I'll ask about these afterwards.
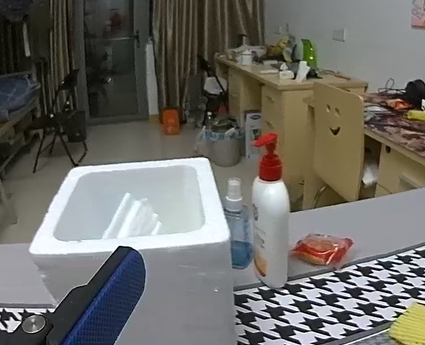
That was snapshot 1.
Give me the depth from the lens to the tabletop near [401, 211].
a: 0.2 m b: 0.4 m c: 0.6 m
c
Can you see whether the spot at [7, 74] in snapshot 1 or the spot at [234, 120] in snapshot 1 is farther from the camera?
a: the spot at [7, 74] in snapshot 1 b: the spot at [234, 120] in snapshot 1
a
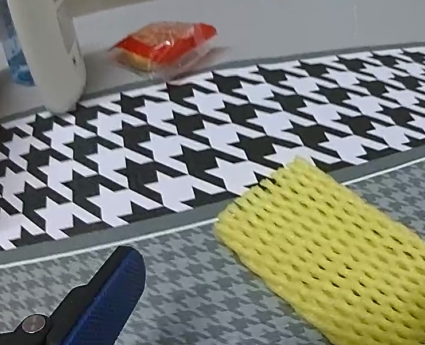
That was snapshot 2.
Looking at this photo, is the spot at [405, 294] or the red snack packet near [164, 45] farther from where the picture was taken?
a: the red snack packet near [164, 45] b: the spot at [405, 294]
a
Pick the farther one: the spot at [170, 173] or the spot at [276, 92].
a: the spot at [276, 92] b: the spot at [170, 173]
a
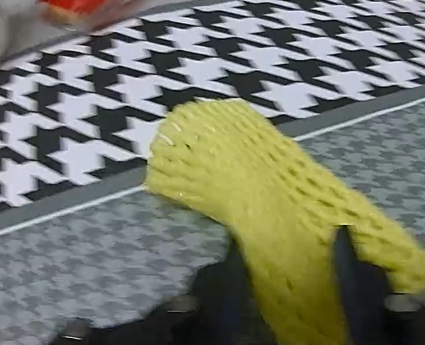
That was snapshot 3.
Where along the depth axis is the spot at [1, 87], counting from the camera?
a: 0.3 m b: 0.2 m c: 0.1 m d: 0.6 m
b
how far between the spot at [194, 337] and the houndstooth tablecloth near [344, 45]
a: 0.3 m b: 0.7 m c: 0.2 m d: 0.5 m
c
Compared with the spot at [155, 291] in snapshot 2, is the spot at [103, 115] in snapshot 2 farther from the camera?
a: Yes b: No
a
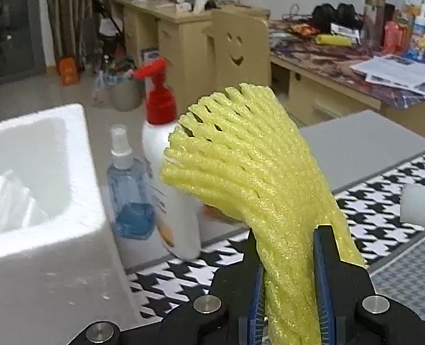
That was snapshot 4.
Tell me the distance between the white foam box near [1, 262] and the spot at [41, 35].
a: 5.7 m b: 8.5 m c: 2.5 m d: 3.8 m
d
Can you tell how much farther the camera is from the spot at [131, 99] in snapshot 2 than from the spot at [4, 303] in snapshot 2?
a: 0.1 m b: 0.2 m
a
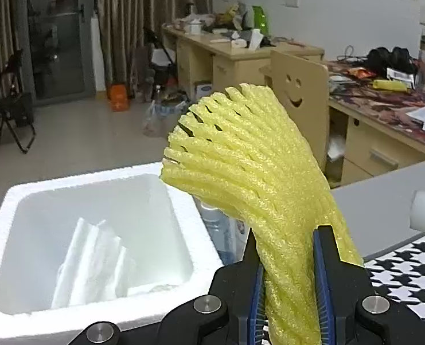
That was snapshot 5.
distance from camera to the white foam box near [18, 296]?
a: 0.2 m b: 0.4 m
a
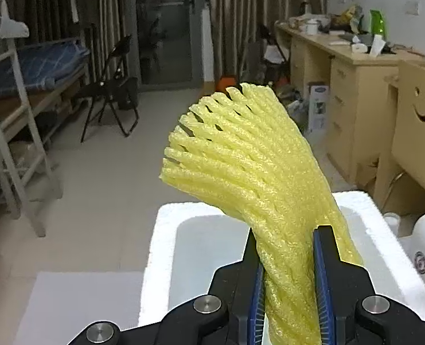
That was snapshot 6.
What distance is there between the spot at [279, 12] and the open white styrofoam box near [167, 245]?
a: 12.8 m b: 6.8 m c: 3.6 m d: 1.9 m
c
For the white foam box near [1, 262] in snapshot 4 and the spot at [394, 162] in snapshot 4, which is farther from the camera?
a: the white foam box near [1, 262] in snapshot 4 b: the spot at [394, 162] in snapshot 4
b
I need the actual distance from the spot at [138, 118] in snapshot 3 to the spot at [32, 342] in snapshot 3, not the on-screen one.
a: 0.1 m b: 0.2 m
a
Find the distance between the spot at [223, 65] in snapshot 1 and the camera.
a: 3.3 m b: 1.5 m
a
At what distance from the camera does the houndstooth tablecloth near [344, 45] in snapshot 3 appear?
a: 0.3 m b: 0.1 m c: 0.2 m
c
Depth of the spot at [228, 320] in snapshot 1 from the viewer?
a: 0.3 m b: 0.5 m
a
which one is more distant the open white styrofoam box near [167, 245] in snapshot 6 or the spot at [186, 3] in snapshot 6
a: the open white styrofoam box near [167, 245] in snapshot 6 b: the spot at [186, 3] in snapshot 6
b
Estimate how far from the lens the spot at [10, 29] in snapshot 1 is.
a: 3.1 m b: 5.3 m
a
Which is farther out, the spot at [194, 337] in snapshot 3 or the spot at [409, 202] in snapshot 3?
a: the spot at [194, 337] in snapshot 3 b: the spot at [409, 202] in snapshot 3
b
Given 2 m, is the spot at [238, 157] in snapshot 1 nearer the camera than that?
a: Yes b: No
b
